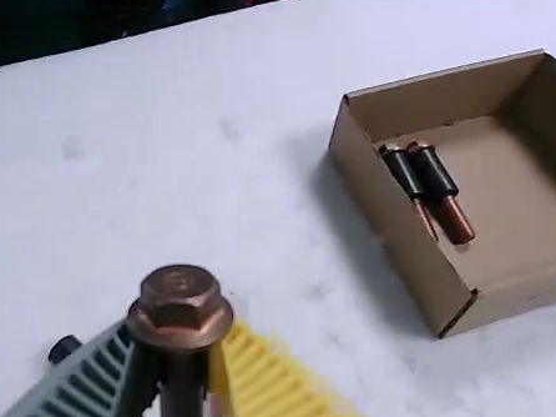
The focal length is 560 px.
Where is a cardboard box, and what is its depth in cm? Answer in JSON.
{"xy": [519, 129], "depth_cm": 40.3}
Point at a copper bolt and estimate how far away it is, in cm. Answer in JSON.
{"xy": [181, 315], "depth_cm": 11.2}
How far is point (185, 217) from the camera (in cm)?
35.4
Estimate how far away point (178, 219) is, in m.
0.35
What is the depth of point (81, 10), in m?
0.47
